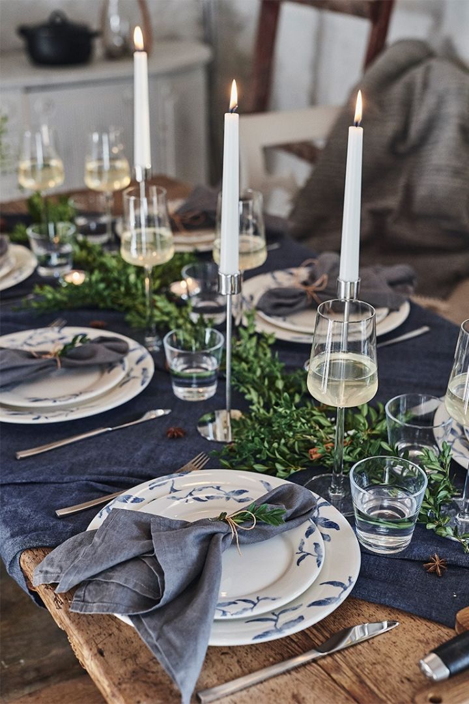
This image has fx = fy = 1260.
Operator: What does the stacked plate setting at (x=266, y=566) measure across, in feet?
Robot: ~0.8 feet.
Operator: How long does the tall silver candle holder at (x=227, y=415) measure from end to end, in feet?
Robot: ~0.7 feet.
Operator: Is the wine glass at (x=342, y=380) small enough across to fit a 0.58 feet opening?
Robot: Yep.
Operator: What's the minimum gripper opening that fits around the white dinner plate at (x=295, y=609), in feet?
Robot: ~0.8 feet.
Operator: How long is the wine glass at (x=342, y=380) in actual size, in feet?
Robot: ~0.7 feet.
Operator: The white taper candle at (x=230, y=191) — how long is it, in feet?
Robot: ~0.7 feet.
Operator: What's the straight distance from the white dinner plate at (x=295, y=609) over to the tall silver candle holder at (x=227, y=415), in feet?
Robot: ~1.3 feet.
